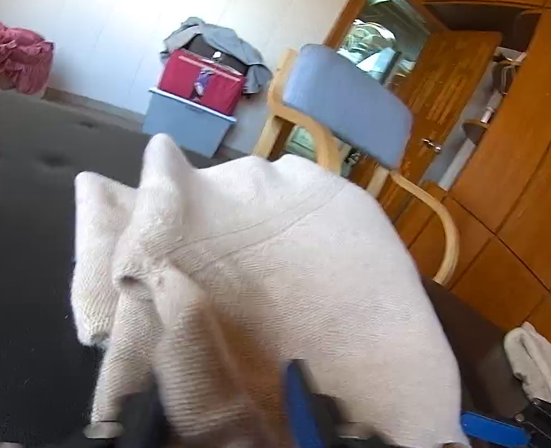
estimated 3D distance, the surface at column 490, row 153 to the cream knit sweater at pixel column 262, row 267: 5.2 ft.
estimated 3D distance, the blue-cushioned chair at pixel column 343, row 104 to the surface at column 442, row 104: 5.4 ft.
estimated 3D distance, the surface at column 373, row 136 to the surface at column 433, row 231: 2.6 ft.
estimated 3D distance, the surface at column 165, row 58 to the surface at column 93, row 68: 1.8 ft.
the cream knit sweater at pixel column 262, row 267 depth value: 0.6 ft.
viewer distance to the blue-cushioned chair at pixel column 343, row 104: 2.9 ft.
